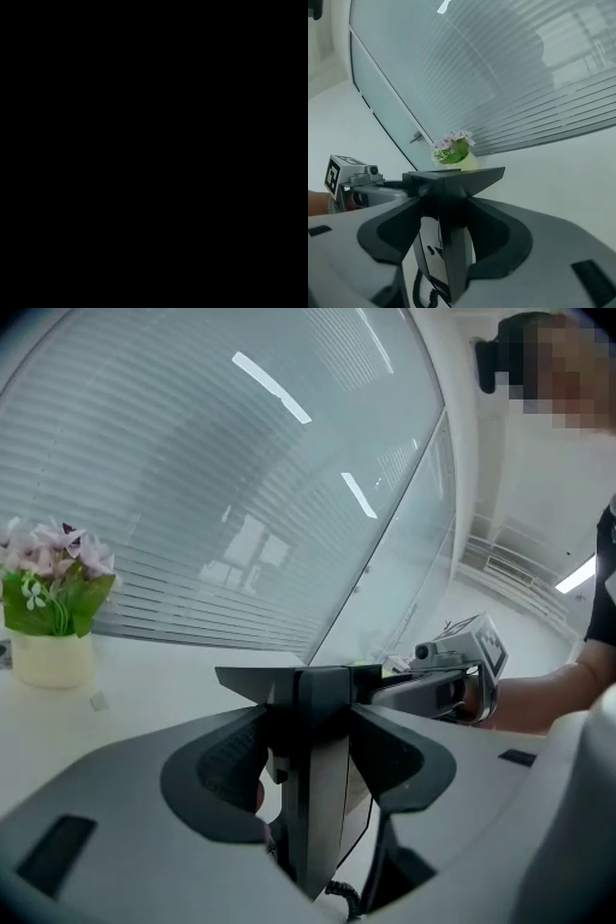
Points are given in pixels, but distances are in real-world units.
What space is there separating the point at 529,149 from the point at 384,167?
162.2 cm

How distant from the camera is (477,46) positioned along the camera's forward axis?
257 mm

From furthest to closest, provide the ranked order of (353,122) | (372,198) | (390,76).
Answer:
(353,122) > (390,76) > (372,198)

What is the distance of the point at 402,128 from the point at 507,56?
101.8 cm

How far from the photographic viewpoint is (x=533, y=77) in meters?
0.256

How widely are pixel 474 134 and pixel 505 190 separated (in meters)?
0.287

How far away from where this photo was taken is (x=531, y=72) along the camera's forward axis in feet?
0.821

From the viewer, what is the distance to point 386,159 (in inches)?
52.03

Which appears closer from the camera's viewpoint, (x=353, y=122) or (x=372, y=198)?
(x=372, y=198)

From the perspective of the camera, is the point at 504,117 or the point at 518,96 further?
the point at 504,117

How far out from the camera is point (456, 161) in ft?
1.476

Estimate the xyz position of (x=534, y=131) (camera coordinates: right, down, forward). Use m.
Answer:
(0.270, -0.076, 0.373)

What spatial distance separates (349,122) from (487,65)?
1.766 meters

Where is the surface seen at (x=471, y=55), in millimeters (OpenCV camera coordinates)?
(45, -329, 285)

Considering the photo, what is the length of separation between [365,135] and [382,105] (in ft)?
2.050

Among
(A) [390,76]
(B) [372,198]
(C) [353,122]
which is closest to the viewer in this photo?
(B) [372,198]

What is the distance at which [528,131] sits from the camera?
38.6 cm

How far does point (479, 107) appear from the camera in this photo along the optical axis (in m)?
0.423

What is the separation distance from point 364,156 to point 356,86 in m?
1.101

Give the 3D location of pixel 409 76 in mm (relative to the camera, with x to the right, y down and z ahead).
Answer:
(-277, -423, 462)

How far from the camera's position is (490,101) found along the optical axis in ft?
1.247

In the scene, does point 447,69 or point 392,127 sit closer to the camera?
point 447,69

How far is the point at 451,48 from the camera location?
0.289m
